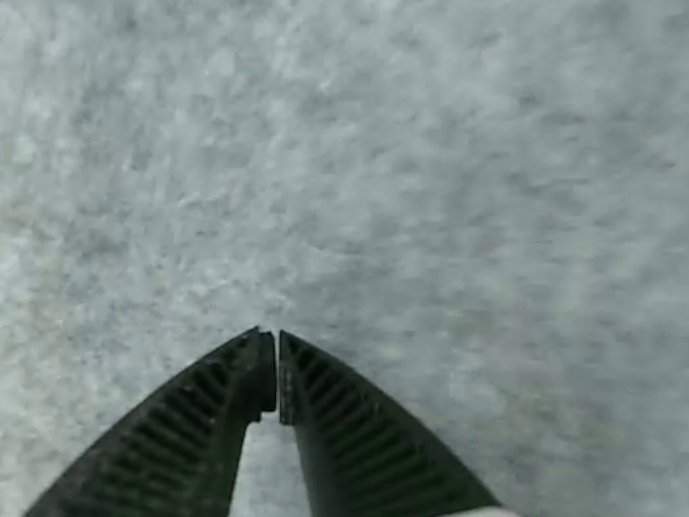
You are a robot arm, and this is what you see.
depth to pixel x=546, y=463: 15.6cm
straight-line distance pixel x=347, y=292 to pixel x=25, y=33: 8.8cm
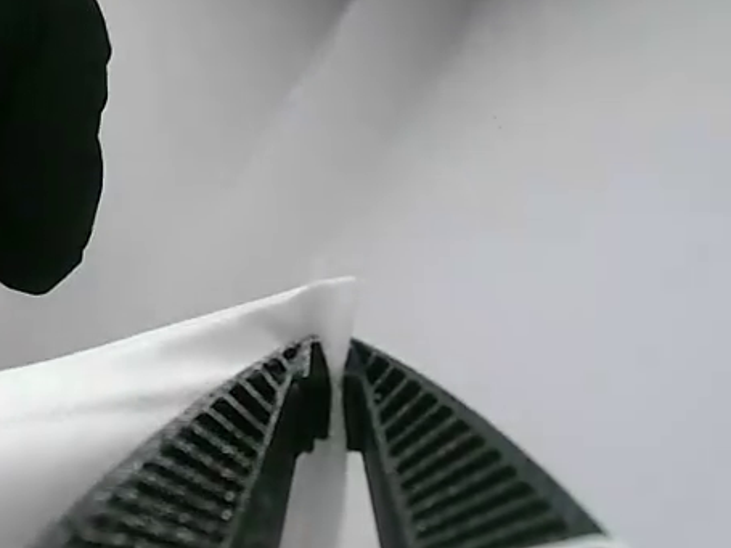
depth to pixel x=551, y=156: 105.0cm
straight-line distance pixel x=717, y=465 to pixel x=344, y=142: 130.2cm
